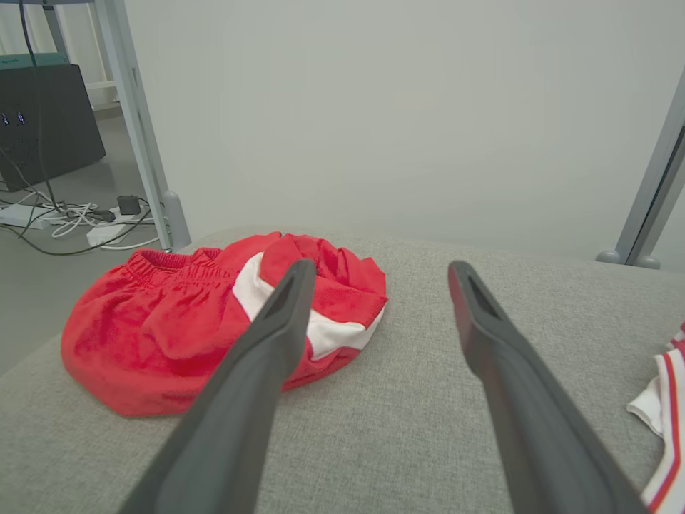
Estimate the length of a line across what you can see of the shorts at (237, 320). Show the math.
True size ≈ 21.2 cm
Edges: (60, 345), (387, 300)
Size in the image = √((387 − 60)² + (345 − 300)²) = 330 px
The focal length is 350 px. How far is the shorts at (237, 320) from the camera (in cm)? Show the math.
Depth = focal length × true size ÷ size in the image = 350 × 21.2 ÷ 330 = 22.5 cm
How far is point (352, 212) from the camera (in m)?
0.732
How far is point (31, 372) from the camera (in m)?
0.232
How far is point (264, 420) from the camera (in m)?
0.068
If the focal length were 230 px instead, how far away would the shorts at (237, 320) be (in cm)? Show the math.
Depth = focal length × true size ÷ size in the image = 230 × 21.2 ÷ 330 = 14.8 cm
